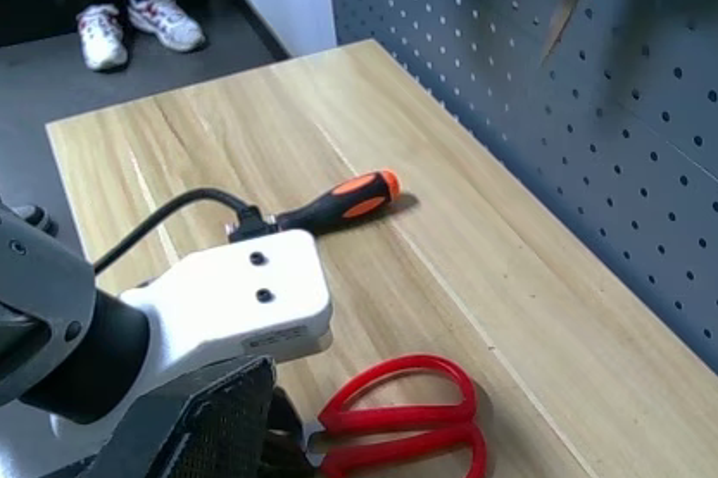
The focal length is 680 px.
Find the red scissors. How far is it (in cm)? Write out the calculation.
Pixel: (442, 427)
Edges: (307, 457), (475, 423)
Size in the image = sqrt((475 - 307)^2 + (457 - 423)^2) = 171 px
Actual size: about 8.8 cm
Depth = focal length * actual size / size in the image = 680 * 8.8 / 171 = 35.0 cm
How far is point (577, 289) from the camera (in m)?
0.434
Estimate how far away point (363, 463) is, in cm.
34.1
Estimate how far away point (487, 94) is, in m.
0.525
